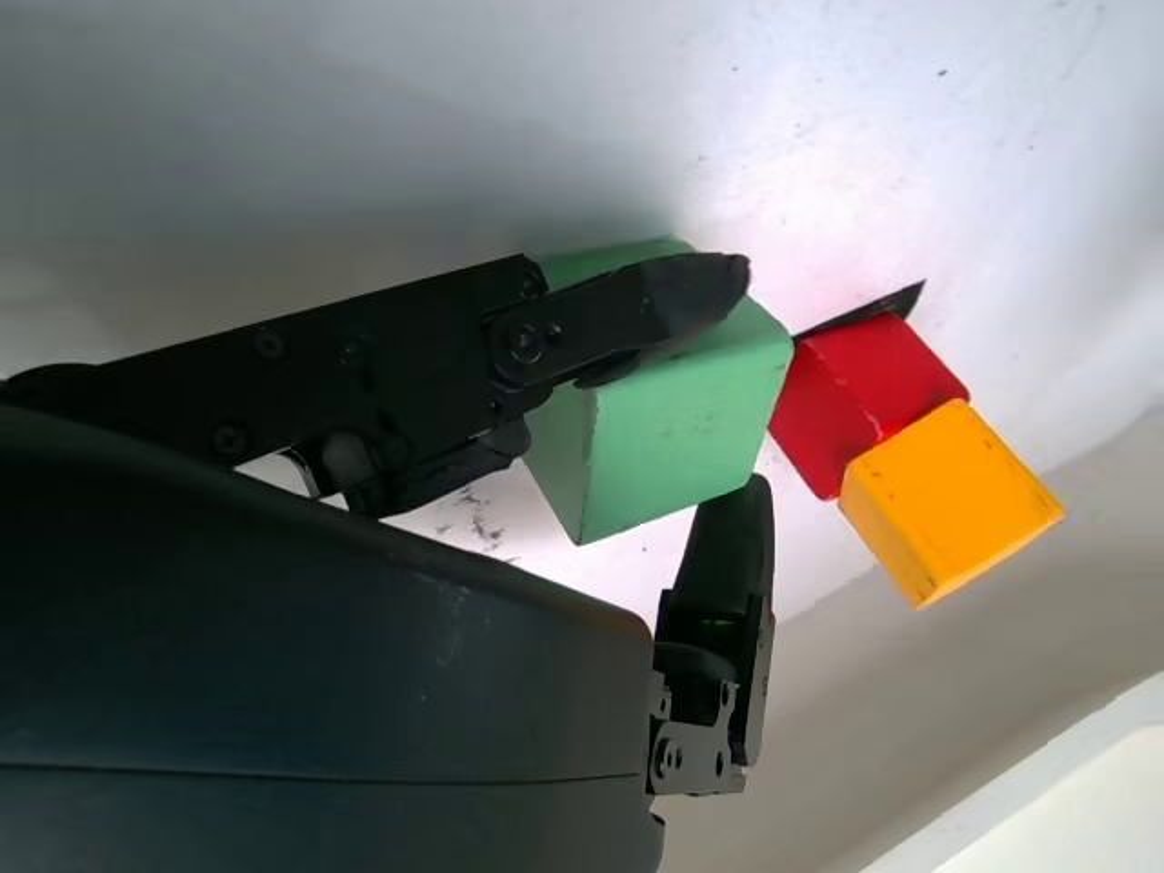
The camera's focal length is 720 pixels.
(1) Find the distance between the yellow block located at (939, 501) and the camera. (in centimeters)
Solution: about 21.7 centimetres
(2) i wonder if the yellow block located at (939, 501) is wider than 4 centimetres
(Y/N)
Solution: Y
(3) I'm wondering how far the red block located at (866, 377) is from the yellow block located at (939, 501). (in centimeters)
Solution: about 4.8 centimetres
